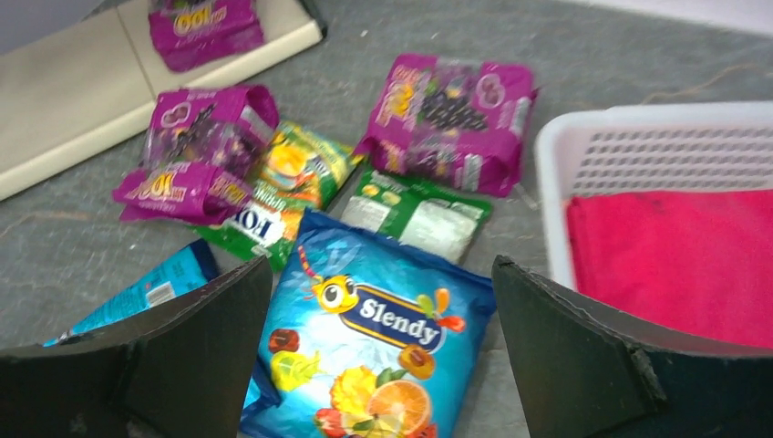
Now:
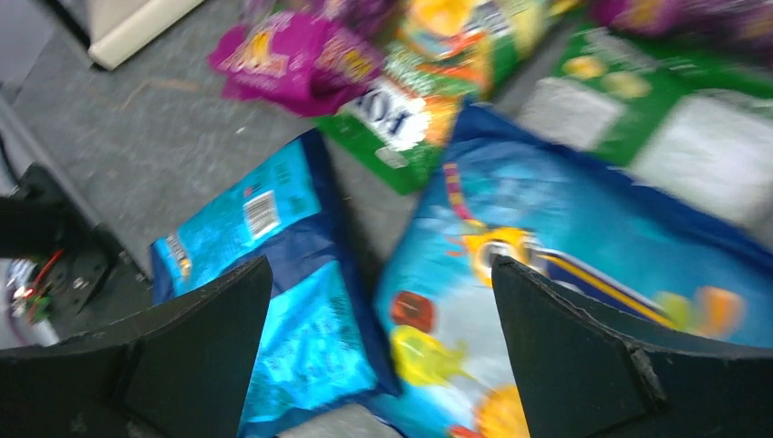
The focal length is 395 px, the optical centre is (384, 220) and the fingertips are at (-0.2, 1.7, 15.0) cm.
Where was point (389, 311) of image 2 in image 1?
[267, 346]
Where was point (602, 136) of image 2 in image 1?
[381, 224]
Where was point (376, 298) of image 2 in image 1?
[260, 339]
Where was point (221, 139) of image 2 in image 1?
[114, 254]
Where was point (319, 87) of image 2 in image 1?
[209, 207]
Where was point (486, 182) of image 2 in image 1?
[321, 253]
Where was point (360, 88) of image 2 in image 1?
[237, 208]
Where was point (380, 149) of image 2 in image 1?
[254, 247]
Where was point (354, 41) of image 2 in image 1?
[233, 179]
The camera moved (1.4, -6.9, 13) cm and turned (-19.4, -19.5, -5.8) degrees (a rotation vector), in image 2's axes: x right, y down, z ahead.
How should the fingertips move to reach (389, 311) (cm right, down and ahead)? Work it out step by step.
In image 1: (267, 346)
Lens distortion: small
Without the rotation = (267, 346) rotated by (19.4, 19.5, 5.8) degrees = (403, 200)
Parallax in y = 200 - 311 = -111 px
Pixels from centre = 200 - 220 = -20 px
Depth = (focal length * move down - pixels from centre * move ahead) / parallax = (395 * (-6.9) - (-20) * 13) / (-111) = (-2725.5 - (-260)) / (-111) = -2465.5 / (-111) = 22.2 cm
Right of the camera = (x - centre x) * depth / focal length = (389 - 384) * 22.2 / 395 = 0.3 cm
Down from the camera = (y - centre y) * depth / focal length = (311 - 220) * 22.2 / 395 = 5.1 cm
Offset = (right, down, depth) - fingertips = (0.3, 5.1, 22.2) - (-0.2, 1.7, 15.0) = (0.5, 3.4, 7.2) cm
If I closed now, would that point be between the fingertips? no
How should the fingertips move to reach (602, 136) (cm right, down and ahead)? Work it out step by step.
In image 1: (381, 224)
Lens distortion: small
Without the rotation = (381, 224) rotated by (19.4, 19.5, 5.8) degrees = (533, 87)
Parallax in x = 533 - 602 = -69 px
Pixels from centre = 533 - 384 = 149 px
Depth = (focal length * move right - pixels from centre * move ahead) / parallax = (395 * 1.4 - 149 * 13) / (-69) = (553 - 1937) / (-69) = -1384 / (-69) = 20.1 cm
Right of the camera = (x - centre x) * depth / focal length = (602 - 384) * 20.1 / 395 = 11.1 cm
Down from the camera = (y - centre y) * depth / focal length = (136 - 220) * 20.1 / 395 = -4.3 cm
Offset = (right, down, depth) - fingertips = (11.1, -4.3, 20.1) - (-0.2, 1.7, 15.0) = (11.3, -6.0, 5.1) cm
If I closed now, would that point be between the fingertips? no
